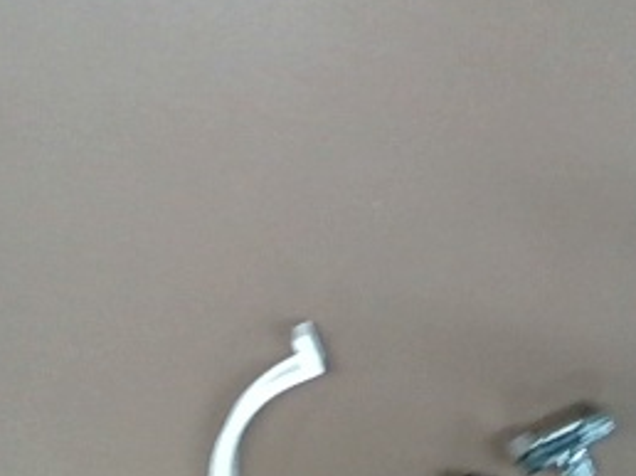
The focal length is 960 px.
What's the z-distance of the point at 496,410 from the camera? 22.5 in
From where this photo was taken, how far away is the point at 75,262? 22.8 in
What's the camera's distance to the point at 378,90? 21.3 in
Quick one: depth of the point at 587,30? 20.6 in
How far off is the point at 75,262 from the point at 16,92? 4.1 in
